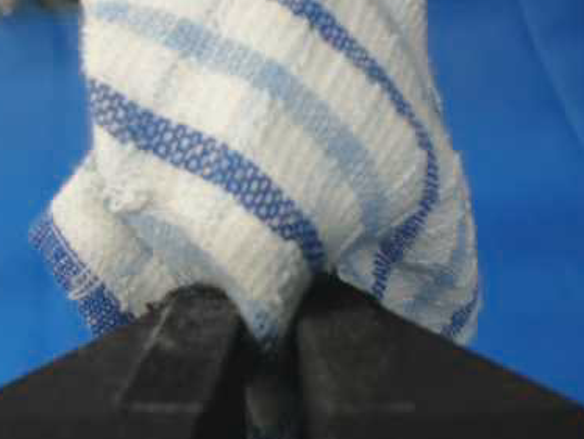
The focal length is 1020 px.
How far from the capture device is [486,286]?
0.473 m

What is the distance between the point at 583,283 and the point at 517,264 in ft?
0.102

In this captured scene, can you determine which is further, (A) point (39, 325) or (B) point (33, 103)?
(B) point (33, 103)

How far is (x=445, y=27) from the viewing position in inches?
25.00

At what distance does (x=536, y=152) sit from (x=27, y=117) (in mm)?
287

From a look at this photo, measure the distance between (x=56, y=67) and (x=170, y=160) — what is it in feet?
1.695

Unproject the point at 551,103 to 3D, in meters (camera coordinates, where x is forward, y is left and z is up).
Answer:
(0.575, -0.146, 0.065)

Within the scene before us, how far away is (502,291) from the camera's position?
1.546ft

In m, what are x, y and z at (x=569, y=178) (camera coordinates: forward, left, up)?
(0.527, -0.143, 0.021)

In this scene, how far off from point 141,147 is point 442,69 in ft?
1.615

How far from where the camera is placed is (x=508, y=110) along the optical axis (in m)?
0.571

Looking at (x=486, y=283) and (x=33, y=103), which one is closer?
(x=486, y=283)

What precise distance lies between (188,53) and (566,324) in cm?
36.0

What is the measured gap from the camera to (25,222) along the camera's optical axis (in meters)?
0.518

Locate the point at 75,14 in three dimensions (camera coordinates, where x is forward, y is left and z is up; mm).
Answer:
(659, 140, 133)

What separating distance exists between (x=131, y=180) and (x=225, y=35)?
22 mm

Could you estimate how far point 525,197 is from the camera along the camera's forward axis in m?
0.518

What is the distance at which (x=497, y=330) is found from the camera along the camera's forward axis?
1.489 feet

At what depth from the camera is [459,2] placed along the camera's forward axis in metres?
0.656

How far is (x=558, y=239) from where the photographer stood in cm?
49.4

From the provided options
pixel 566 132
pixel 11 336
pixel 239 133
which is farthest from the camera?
pixel 566 132

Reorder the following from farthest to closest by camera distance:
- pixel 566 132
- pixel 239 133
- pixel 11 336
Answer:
pixel 566 132 → pixel 11 336 → pixel 239 133
